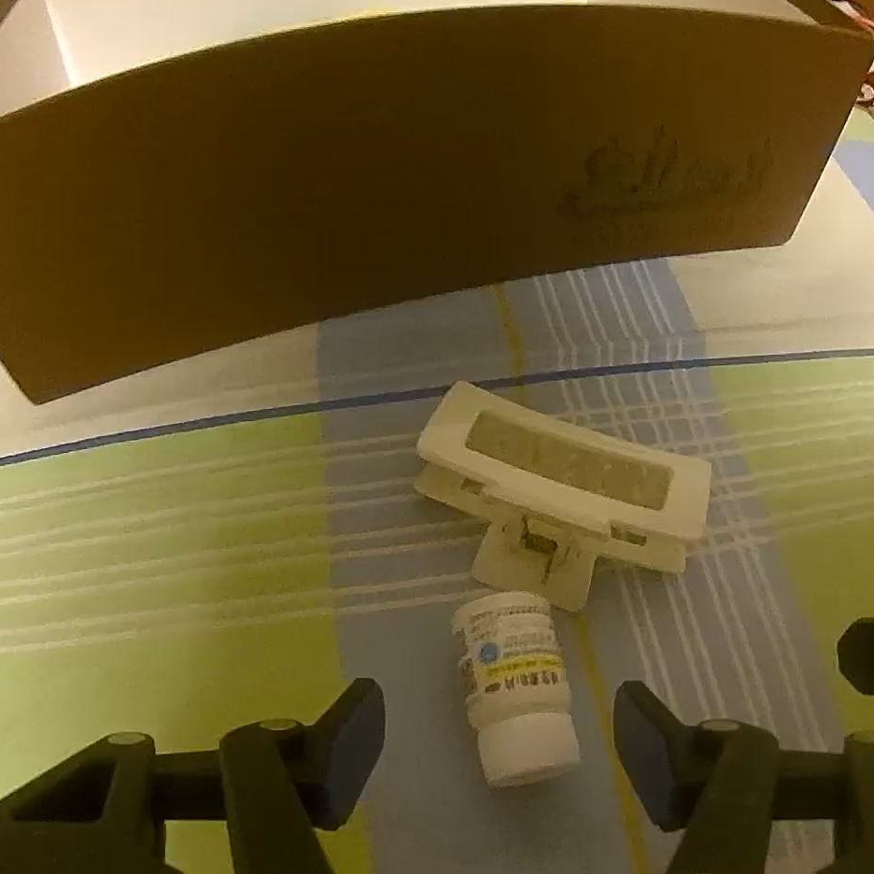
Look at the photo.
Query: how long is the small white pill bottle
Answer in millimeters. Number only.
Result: 50
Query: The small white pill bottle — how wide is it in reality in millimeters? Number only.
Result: 26
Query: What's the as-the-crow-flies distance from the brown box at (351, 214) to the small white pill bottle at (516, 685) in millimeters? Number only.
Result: 156
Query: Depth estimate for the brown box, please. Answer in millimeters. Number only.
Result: 208
